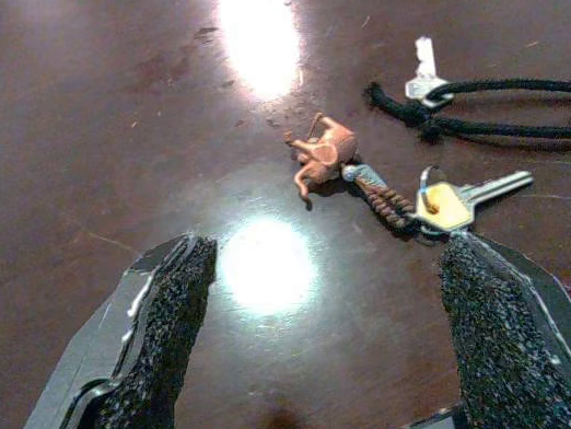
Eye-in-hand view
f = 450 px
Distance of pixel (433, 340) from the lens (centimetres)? Approx. 14.8 centimetres
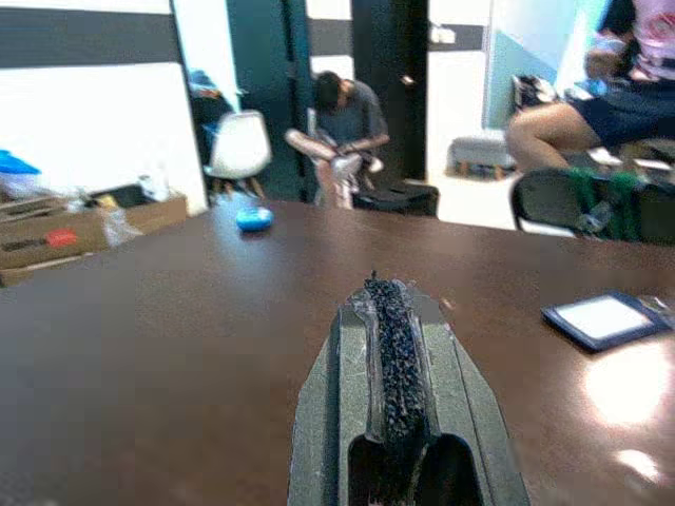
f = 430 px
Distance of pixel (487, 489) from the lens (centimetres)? Approx. 6.2 centimetres
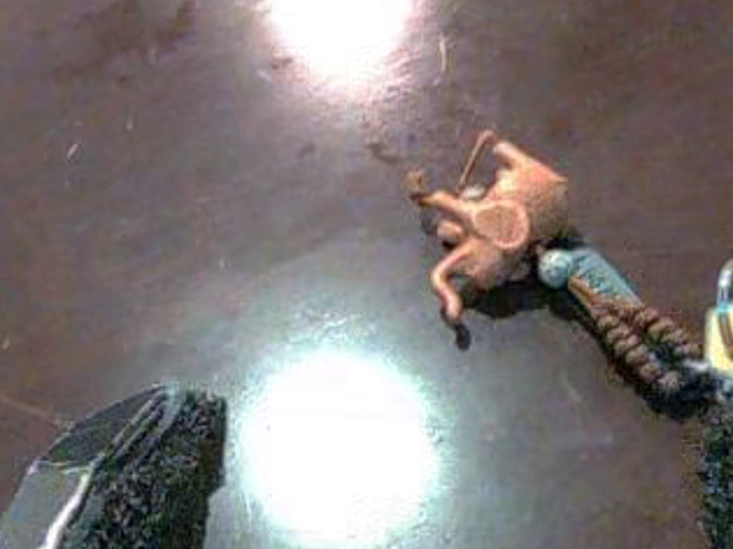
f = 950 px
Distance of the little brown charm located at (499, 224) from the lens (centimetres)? Approx. 18.1 centimetres
